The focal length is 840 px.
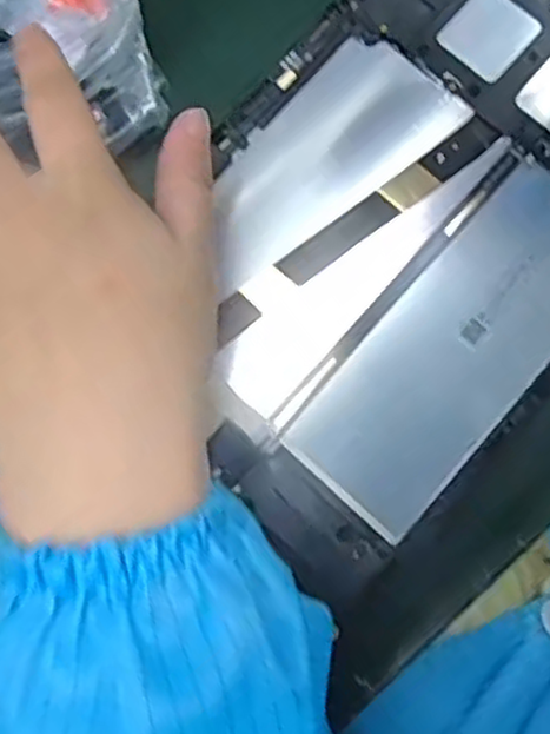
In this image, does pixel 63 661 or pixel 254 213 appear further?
pixel 254 213

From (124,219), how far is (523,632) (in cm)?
29.7

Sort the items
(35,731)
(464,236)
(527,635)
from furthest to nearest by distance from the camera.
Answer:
(527,635)
(464,236)
(35,731)

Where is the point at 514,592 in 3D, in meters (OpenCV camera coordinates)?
(0.123, 0.114, 0.441)

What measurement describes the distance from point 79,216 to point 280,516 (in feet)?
0.413

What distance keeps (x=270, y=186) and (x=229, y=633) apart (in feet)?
0.537

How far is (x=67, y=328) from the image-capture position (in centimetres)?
20.9

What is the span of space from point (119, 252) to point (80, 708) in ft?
0.357

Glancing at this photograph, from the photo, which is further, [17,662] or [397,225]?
[397,225]

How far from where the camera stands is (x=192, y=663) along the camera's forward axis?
0.194 meters

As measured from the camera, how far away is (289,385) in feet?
0.973

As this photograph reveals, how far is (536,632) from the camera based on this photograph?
1.350 ft

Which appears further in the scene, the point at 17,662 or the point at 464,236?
the point at 464,236

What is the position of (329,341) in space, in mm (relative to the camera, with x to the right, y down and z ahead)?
(19, -10, 298)

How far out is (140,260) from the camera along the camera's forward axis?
8.85 inches

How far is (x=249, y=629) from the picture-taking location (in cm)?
20.3

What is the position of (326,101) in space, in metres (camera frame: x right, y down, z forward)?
(0.019, -0.099, 0.304)

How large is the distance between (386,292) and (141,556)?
0.140m

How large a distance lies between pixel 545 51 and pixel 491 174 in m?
0.055

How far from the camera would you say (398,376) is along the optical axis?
297 mm

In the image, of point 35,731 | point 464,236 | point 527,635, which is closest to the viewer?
point 35,731

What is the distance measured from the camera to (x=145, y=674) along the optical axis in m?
0.193

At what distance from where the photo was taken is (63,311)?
0.211 m
